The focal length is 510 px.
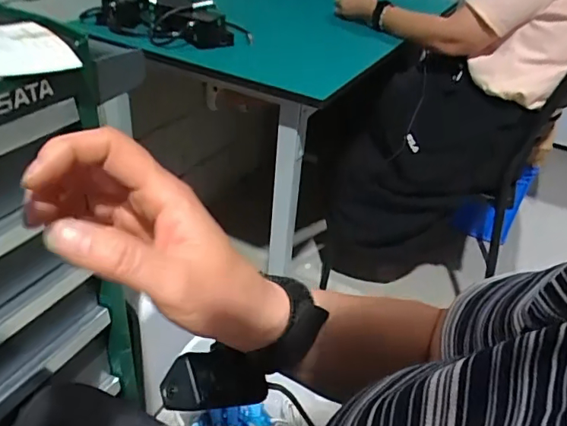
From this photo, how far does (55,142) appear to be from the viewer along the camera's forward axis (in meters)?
0.23

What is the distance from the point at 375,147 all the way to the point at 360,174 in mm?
116

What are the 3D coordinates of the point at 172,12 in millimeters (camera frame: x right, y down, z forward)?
(-243, -440, 1111)

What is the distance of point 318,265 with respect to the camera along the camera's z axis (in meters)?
1.63

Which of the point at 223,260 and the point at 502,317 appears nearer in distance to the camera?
the point at 223,260

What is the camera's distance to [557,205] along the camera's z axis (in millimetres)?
1924

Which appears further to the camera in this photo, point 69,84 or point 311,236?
point 311,236

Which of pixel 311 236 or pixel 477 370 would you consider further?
pixel 311 236

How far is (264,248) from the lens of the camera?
5.324ft

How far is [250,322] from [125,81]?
1.768 feet

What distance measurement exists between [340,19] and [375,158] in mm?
345

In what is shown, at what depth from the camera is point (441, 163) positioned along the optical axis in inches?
43.71

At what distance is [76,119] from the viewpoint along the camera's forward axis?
1.880ft

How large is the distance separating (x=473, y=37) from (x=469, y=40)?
1.1cm

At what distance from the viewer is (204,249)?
247 millimetres

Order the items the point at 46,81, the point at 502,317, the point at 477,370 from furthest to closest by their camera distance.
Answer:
the point at 46,81, the point at 502,317, the point at 477,370

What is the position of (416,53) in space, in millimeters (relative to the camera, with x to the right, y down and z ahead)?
(293, -350, 1113)

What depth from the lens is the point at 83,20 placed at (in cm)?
122.5

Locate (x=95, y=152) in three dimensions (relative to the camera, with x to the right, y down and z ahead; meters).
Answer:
(-0.088, -0.028, 0.236)

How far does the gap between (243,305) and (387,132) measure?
1002 millimetres

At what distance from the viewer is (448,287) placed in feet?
5.11

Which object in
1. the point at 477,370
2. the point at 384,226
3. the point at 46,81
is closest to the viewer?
the point at 477,370

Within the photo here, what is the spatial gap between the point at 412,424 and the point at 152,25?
1154 mm
